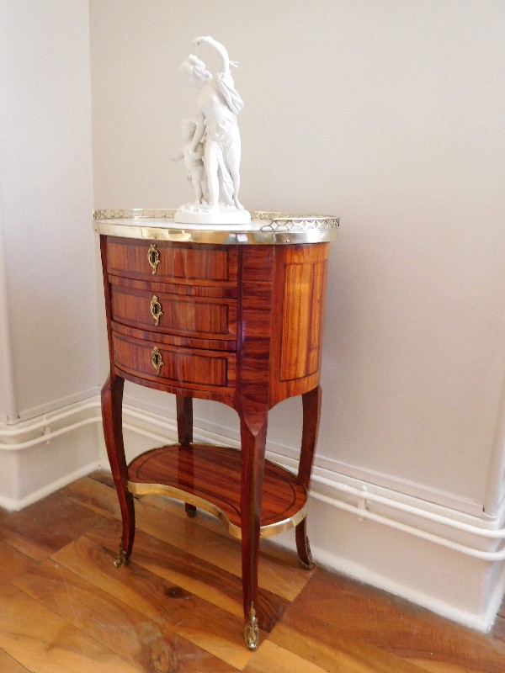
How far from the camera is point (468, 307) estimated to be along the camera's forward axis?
1.21m

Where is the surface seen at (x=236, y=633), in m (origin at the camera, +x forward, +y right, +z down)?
(1.23, -0.04, 0.72)

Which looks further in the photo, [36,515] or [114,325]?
[36,515]

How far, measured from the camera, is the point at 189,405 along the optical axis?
64.1 inches

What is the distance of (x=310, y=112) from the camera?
1.35 meters

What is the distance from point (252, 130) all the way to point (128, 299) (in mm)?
637

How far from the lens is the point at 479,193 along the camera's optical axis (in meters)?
1.16

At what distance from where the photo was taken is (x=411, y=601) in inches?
53.4

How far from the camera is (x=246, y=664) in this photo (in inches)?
45.2

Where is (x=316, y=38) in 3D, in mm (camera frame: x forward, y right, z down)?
(1303, 164, -762)

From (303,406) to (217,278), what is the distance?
50 cm

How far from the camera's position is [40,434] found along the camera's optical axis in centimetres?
176

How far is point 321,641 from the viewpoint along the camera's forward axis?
3.99 feet

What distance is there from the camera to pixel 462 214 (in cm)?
118

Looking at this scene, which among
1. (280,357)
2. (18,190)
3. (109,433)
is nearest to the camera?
(280,357)

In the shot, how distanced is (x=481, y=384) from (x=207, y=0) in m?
1.30

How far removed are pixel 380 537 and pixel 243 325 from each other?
0.77 meters

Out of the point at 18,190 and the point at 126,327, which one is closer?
the point at 126,327

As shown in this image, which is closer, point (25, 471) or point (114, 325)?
point (114, 325)

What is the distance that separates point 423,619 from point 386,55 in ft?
4.58

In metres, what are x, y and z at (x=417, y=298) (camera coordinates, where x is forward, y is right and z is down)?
(1.28, 0.41, -0.10)

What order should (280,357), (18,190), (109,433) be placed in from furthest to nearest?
1. (18,190)
2. (109,433)
3. (280,357)

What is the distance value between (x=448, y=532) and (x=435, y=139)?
964mm
